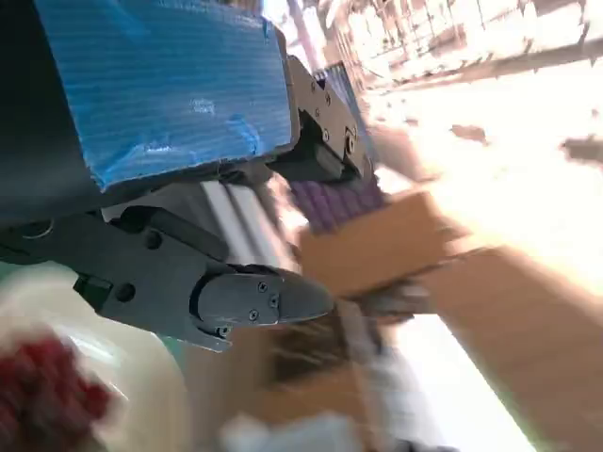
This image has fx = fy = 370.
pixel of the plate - (103, 348)
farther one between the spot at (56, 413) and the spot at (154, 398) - The spot at (154, 398).
